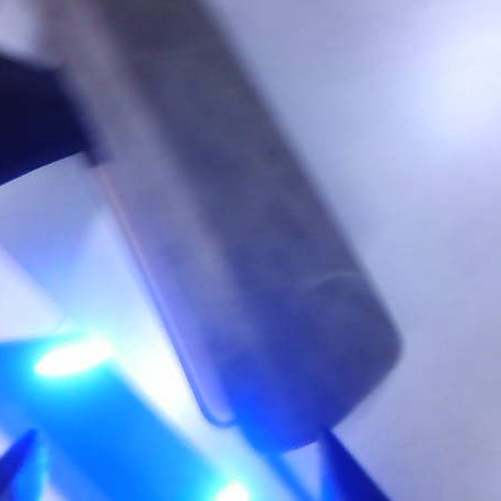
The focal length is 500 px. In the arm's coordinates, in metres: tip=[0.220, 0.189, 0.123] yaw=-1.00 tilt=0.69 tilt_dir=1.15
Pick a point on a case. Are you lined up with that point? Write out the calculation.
Case: pixel (309, 338)
Where the gripper would land, going straight down: (295, 353)
Error right in the image ≈ 0.004 m
Error up in the image ≈ 0.005 m
Image right, in the arm's axes = (cos(yaw), sin(yaw)) = (cos(-1.00), sin(-1.00)) = (0.540, -0.841)
Image up, in the arm's axes = (-sin(yaw), cos(yaw)) = (0.841, 0.540)
Move = error right × image right + error up × image up = 0.004 × (0.540, -0.841) + 0.005 × (0.841, 0.540) = (0.006, -0.001) m
Target = tip + move = (0.220, 0.189) + (0.006, -0.001) = (0.226, 0.188) m
Length of the move = √(0.006² + (-0.001)²) = 0.006 m
Lined up (within 0.02 m)? 0.006 < 0.02, so yes
